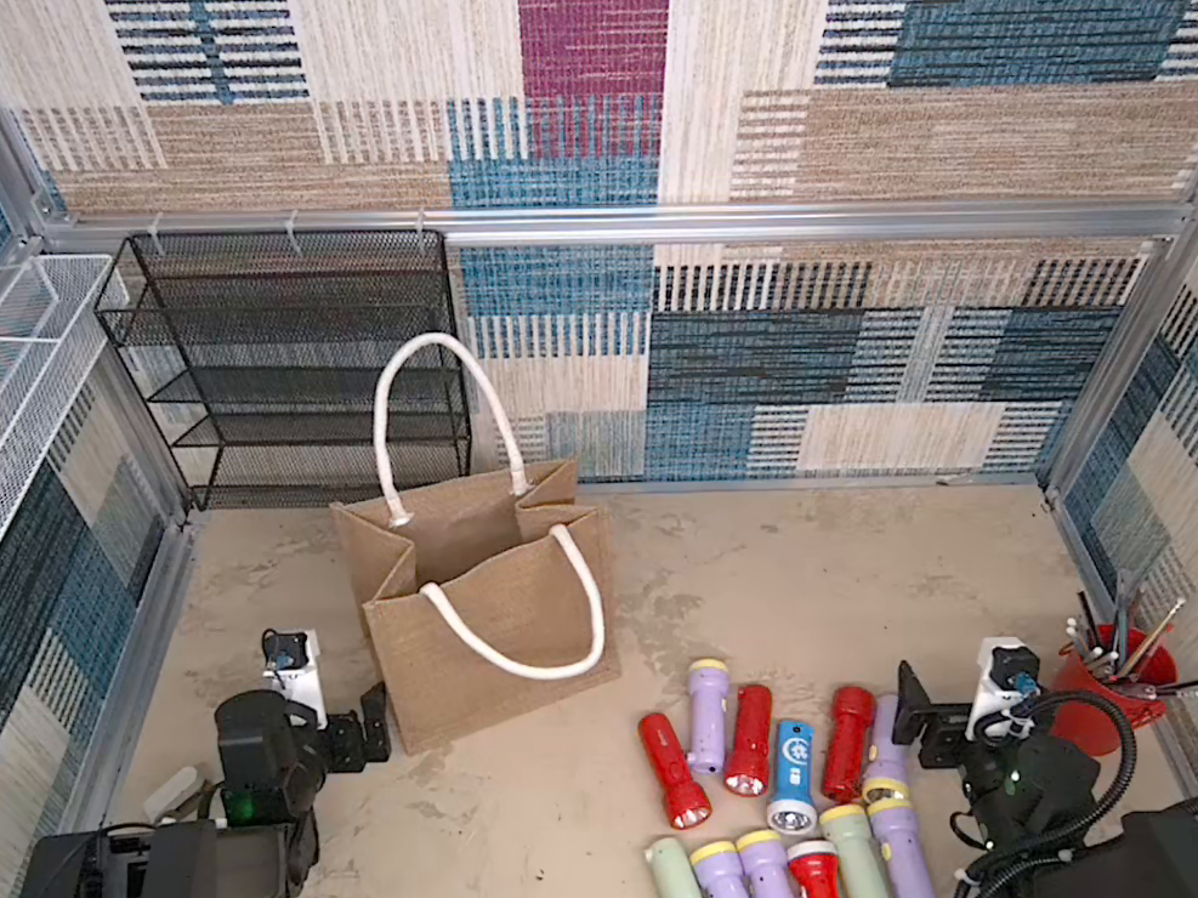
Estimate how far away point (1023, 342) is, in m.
1.115
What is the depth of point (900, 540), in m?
1.190
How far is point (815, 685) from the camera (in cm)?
103.8
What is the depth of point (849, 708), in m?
0.985
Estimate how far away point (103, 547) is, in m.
1.097
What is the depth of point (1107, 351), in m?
1.106
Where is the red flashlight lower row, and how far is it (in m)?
(815, 864), 0.871 m
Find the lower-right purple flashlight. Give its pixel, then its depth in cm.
(764, 856), 87.9 cm
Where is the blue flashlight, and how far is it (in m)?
(793, 813), 0.910 m
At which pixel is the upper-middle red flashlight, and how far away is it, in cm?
(747, 774), 94.4 cm
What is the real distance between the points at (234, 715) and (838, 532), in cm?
77.4
